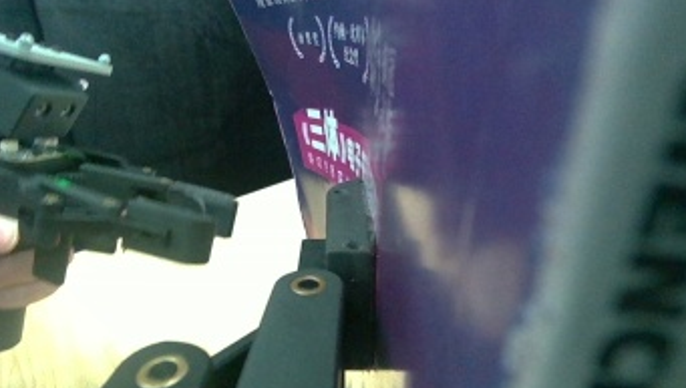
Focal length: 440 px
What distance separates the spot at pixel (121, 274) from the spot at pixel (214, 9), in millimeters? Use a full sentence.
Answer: The spot at pixel (214, 9) lies at a distance from the spot at pixel (121, 274) of about 948 mm.
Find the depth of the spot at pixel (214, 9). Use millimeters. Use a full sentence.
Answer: The spot at pixel (214, 9) appears at a camera distance of 1173 mm.
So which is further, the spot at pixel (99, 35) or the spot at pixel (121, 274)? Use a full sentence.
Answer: Between the spot at pixel (99, 35) and the spot at pixel (121, 274), the more distant from the lens is the spot at pixel (99, 35).
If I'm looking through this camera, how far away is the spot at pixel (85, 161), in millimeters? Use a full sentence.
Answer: The estimated depth of the spot at pixel (85, 161) from the camera is 245 mm.
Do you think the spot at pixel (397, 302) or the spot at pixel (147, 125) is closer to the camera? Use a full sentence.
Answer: Of the spot at pixel (147, 125) and the spot at pixel (397, 302), the one nearer the lens is the spot at pixel (397, 302).
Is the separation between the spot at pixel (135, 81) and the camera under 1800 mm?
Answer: Yes
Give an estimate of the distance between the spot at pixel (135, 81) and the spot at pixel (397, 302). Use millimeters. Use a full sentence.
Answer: In the real scene, the spot at pixel (135, 81) and the spot at pixel (397, 302) are separated by 1219 mm, point to point.
